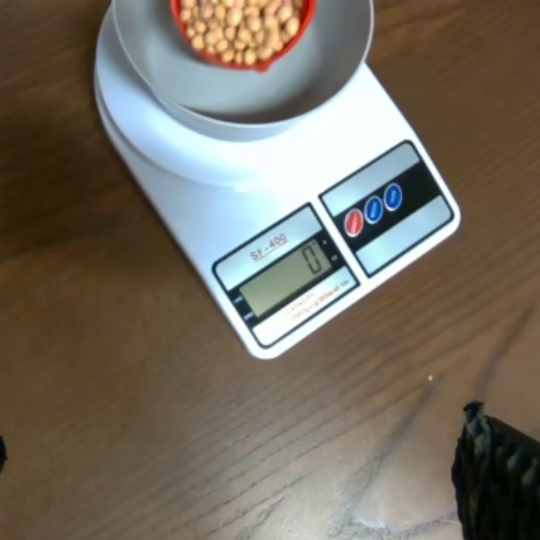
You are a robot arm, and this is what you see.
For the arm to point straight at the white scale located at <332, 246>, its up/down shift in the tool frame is 4 cm down.
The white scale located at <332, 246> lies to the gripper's right.
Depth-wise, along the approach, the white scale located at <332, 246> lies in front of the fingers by 18 cm.
